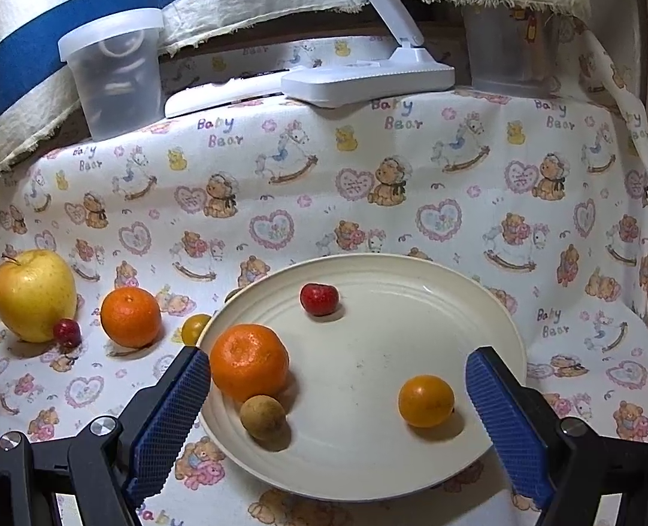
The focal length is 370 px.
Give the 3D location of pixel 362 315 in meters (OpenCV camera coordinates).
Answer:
(0.027, 0.037, 0.262)

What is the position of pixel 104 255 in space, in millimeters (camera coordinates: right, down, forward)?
(-219, -5, 320)

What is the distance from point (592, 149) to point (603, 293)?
0.13m

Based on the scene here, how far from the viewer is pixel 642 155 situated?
0.20 metres

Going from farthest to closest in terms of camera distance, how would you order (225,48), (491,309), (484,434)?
1. (225,48)
2. (491,309)
3. (484,434)

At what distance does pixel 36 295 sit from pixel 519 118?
0.42 m

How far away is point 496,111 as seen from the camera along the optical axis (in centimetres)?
24.1

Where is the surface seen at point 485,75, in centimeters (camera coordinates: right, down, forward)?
(13.6, -15.9, 26.0)

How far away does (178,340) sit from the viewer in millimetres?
264

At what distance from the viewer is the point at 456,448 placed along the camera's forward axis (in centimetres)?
15.7

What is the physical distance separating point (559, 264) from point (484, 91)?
156 mm

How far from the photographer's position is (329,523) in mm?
141

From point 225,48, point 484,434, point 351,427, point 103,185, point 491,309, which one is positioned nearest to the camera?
point 484,434

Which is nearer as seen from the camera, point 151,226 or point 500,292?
point 500,292

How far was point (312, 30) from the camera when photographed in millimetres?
318

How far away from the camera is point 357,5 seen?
0.26 meters

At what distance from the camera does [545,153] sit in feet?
0.80

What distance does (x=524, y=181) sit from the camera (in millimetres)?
251

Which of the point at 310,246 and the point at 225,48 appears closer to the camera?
the point at 310,246

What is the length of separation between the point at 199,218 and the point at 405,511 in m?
0.26

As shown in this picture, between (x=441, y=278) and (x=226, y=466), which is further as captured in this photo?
(x=441, y=278)

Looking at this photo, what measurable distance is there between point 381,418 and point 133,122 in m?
0.30

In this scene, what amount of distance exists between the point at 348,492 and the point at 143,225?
10.64 inches
